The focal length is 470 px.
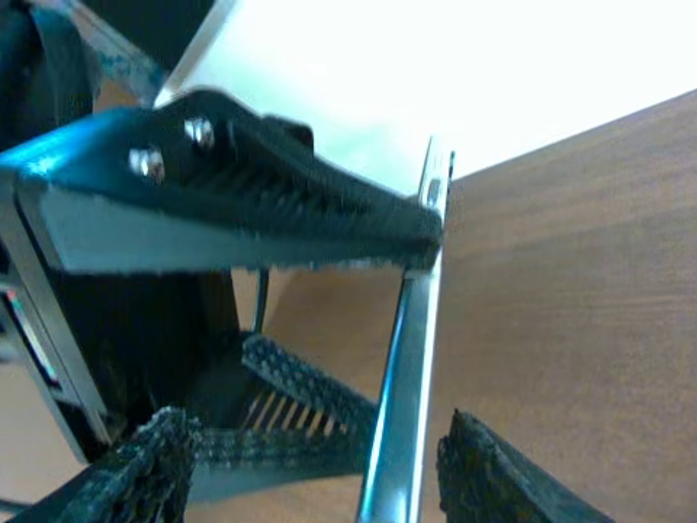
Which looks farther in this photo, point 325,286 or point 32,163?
point 325,286

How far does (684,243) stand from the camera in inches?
14.90

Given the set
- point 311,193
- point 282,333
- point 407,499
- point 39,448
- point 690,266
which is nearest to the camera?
point 407,499

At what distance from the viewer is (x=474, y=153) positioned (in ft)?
2.091

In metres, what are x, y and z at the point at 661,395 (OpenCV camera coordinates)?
(0.208, 0.089, 0.324)

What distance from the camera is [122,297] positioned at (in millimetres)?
124

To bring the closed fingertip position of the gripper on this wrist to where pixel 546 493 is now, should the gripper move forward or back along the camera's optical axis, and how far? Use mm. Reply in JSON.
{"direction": "back", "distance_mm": 31}

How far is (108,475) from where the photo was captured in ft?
0.206

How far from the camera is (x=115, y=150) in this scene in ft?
0.302

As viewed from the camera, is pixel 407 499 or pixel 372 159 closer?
pixel 407 499

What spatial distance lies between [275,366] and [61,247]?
9.2 centimetres

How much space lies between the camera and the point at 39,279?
0.099m

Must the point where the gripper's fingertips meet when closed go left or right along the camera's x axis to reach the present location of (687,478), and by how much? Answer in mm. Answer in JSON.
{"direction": "right", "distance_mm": 204}

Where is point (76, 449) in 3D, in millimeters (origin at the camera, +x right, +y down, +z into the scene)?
(-85, 59, 142)

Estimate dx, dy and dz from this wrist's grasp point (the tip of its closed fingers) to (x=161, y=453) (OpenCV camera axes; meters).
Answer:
(-0.026, -0.002, -0.018)

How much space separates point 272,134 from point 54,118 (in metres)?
0.110

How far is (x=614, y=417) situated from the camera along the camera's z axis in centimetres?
33.6

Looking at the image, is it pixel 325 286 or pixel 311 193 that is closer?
pixel 311 193

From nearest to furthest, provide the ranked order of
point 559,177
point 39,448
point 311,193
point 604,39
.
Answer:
point 311,193 → point 604,39 → point 559,177 → point 39,448

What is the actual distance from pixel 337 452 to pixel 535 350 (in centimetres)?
32.4

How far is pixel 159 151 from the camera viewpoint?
0.325 ft

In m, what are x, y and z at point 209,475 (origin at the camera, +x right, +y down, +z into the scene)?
(-0.041, 0.064, 0.138)

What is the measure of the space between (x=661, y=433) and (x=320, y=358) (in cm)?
43.2

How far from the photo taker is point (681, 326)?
13.47 inches

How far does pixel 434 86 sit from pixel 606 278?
0.988 feet

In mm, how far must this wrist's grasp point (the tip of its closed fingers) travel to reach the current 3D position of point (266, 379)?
76

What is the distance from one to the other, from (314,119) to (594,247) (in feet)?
1.398
